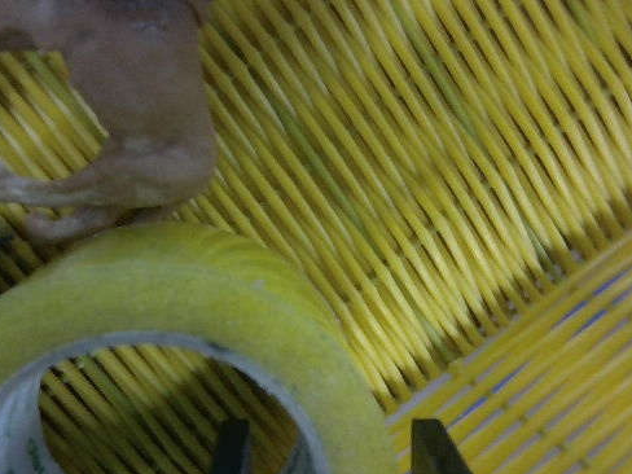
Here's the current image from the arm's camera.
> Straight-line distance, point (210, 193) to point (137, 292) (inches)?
2.3
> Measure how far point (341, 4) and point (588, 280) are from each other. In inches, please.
4.4
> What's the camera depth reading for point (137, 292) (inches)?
4.7
